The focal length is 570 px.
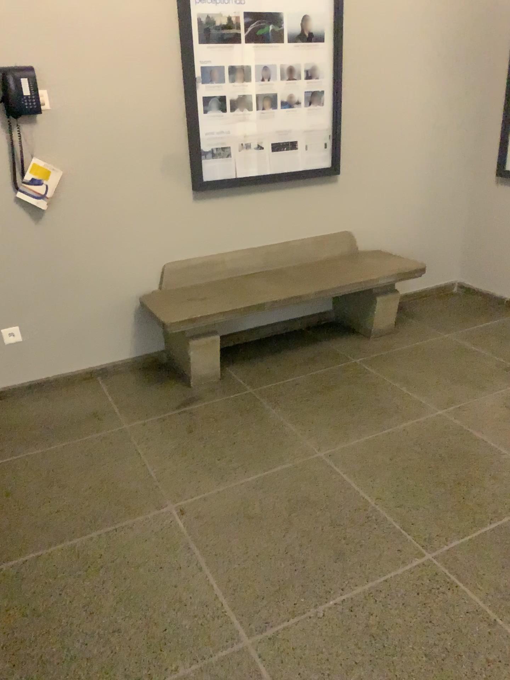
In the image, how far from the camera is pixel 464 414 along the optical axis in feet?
8.89

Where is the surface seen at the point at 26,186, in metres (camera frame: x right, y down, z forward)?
(-1.11, -0.72, 2.77)

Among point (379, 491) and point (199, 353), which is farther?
point (199, 353)

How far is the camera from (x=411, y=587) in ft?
5.87

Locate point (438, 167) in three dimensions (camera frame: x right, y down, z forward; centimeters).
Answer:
(127, -114, 391)

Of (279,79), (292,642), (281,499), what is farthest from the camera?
(279,79)

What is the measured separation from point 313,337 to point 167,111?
1607 millimetres

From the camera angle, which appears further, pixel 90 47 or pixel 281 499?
pixel 90 47

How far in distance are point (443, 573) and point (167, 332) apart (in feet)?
5.85

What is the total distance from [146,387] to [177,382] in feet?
0.59

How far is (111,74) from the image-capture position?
2.82 m

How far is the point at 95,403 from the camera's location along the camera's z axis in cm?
299

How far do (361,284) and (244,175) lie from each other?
0.94 meters

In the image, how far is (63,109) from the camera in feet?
9.10

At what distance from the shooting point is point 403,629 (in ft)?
5.43

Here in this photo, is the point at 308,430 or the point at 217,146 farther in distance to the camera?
the point at 217,146

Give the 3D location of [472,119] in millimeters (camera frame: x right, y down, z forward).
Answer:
(1505, -1464, 3891)

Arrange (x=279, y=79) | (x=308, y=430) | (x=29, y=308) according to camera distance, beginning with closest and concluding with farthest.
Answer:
(x=308, y=430), (x=29, y=308), (x=279, y=79)

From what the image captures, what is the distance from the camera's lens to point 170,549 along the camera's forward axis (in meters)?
1.99

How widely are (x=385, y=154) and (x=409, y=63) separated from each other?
1.82ft

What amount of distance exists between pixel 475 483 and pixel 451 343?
1399mm

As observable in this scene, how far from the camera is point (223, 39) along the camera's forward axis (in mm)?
3004

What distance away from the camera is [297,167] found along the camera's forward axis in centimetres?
345
